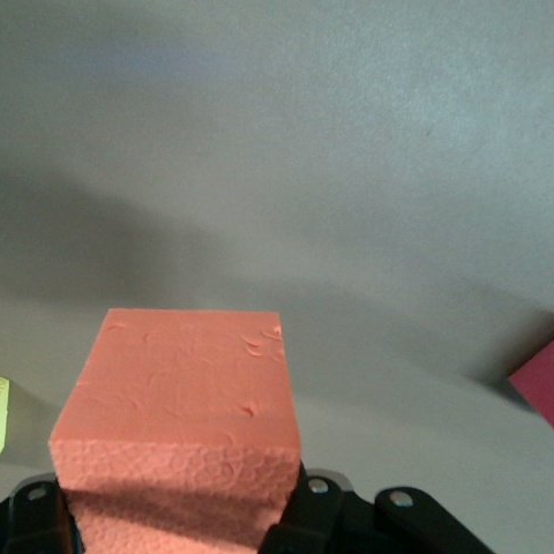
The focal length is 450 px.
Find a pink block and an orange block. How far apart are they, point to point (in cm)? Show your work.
Pink block: at (552, 381), depth ≈ 25.3 cm
Orange block: at (174, 444), depth ≈ 9.9 cm
Difference in the image plane ≈ 20.2 cm
Depth difference = 25.3 − 9.9 = 15.4 cm
Distance = √(difference in the image plane² + depth difference²) = √(20.2² + 15.4²) = 25.4 cm
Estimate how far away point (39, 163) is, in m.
0.227
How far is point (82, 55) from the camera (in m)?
0.205
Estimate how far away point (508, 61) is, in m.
0.206
